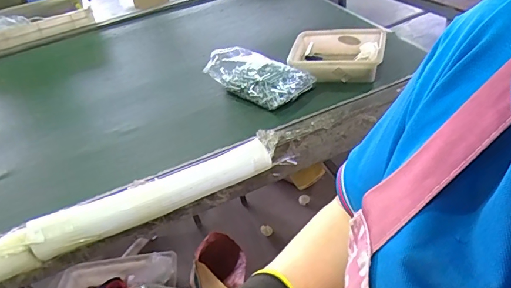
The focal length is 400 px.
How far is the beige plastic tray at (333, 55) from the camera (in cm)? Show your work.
Endpoints: (287, 56), (383, 56)
True size ≈ 25.2 cm
Size in the image = 383 − 287 = 96 px
Distance = focal length × true size / size in the image = 400 × 25.2 / 96 = 105.0 cm
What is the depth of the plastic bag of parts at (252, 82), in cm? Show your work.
Endpoints: (211, 52), (307, 90)
True size ≈ 26.8 cm
Size in the image = √((307 − 211)² + (90 − 52)²) = 103 px
Distance = focal length × true size / size in the image = 400 × 26.8 / 103 = 104.1 cm
